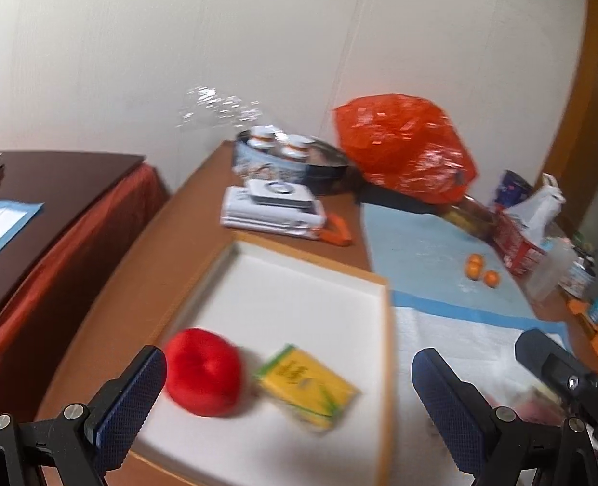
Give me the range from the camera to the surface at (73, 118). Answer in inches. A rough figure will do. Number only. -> 27
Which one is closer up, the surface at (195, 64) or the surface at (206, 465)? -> surface at (206, 465)
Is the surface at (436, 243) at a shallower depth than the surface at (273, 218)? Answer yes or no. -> no
